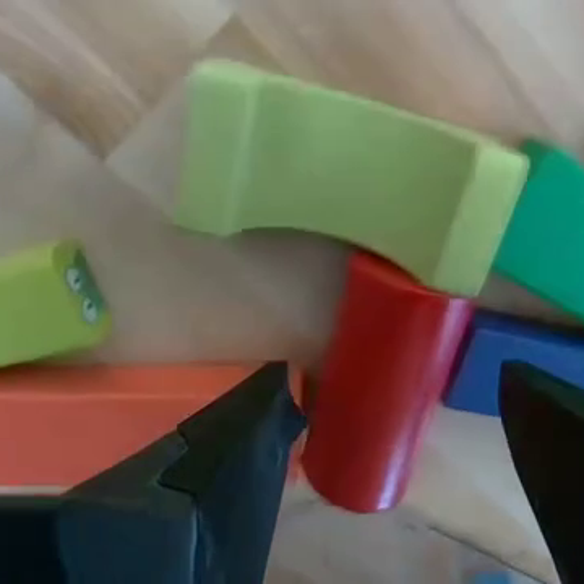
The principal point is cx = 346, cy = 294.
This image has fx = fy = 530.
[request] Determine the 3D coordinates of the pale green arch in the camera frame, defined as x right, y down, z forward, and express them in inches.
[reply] (-0.1, -0.9, 3.9)
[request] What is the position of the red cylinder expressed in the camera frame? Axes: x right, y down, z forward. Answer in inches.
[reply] (0.3, 0.7, 4.6)
